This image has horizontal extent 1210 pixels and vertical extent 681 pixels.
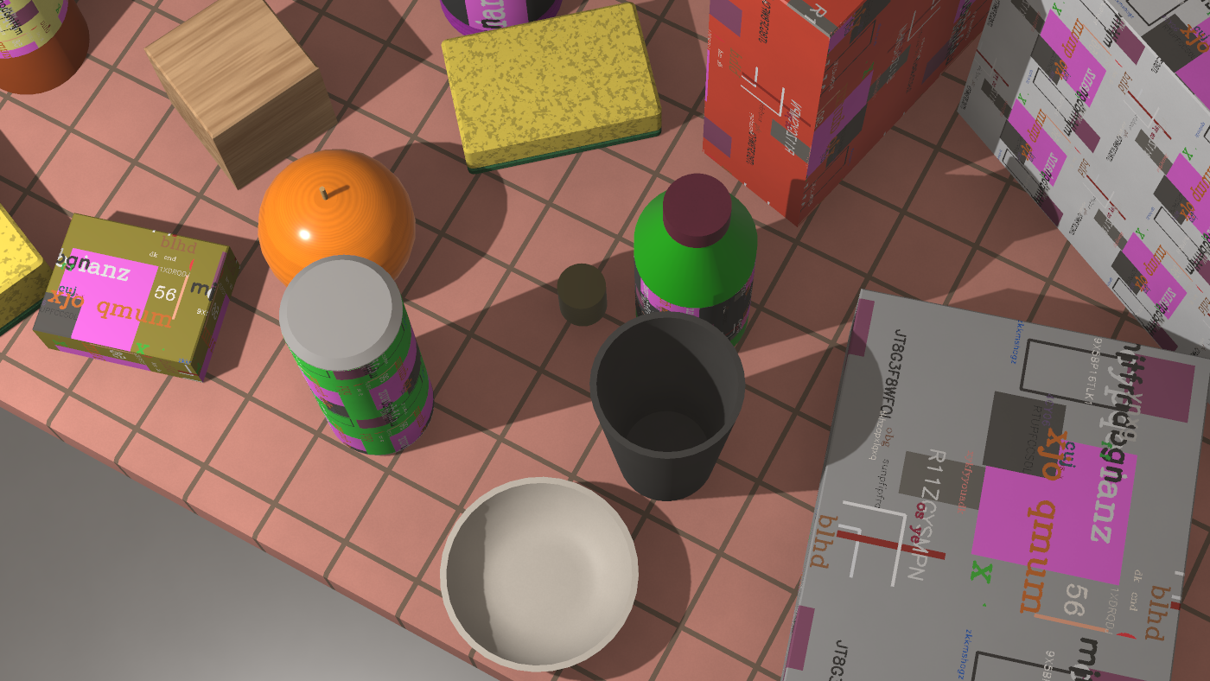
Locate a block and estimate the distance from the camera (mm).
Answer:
(243, 85), 945 mm

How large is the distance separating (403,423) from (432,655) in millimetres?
886

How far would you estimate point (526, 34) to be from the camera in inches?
38.99

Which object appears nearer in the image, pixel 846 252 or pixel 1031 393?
pixel 1031 393

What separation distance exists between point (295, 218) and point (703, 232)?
0.203 m

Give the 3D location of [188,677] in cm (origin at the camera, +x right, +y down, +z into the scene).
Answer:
(-37.6, 30.5, 175.8)

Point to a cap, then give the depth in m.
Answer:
(582, 295), 0.944 m

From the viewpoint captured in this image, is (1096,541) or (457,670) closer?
(1096,541)

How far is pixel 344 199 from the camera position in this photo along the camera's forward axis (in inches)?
36.05

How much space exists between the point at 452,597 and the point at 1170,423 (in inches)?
13.26

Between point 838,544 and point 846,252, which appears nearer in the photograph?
point 838,544

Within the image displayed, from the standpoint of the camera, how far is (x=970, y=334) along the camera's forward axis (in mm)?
896

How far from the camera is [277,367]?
962 mm

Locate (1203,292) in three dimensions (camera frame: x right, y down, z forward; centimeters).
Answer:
(27.1, -2.2, 88.0)

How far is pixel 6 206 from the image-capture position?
39.18 inches

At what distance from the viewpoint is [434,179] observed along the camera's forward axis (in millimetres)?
994

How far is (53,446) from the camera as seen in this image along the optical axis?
1837mm

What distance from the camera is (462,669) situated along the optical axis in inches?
69.08

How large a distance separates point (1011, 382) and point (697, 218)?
0.553 ft
